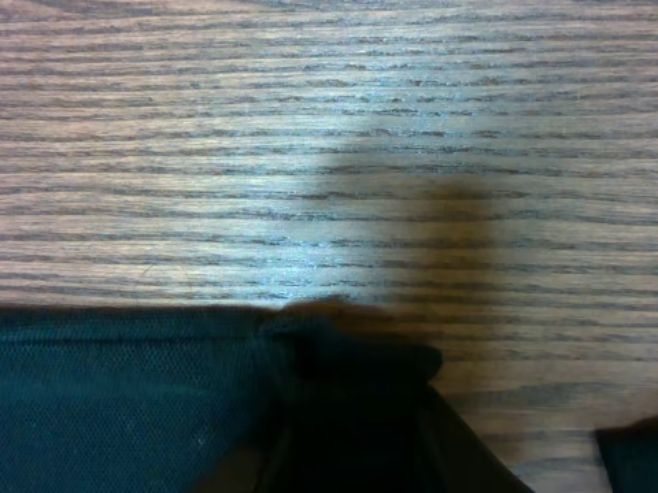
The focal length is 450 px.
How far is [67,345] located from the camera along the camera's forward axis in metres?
0.104

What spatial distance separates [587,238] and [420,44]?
0.054 meters

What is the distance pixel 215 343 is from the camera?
99mm

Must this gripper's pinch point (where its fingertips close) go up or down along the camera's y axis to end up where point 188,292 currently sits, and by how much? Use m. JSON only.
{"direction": "up", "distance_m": 0.024}

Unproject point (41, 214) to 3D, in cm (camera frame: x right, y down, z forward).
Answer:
(-6.6, -0.7, 10.6)

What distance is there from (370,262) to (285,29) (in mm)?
53

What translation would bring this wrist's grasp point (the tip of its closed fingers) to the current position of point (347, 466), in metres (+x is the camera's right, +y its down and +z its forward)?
(-0.002, 0.013, 0.001)

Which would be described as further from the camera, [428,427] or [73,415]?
[73,415]

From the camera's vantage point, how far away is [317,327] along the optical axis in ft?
0.312

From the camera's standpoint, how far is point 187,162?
0.329ft

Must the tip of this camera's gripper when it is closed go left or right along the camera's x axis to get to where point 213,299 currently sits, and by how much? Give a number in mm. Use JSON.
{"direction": "left", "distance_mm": 32}

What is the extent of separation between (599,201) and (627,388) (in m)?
0.040

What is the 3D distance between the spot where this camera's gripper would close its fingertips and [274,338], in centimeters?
2.3

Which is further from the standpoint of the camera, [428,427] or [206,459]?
[206,459]

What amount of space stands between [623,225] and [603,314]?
0.76 inches

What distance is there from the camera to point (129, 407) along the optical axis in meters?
0.104

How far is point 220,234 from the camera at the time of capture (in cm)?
10.0

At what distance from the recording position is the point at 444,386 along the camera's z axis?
9.6cm

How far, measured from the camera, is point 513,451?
9.5 cm

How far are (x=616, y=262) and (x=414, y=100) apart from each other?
54 mm

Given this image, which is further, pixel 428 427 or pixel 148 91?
pixel 148 91

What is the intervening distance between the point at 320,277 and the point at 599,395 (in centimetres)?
6.6

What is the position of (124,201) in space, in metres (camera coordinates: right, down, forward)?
(-0.046, -0.010, 0.103)

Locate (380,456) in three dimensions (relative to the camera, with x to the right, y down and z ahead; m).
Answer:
(0.011, 0.045, 0.095)

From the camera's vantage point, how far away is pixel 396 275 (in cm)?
9.6
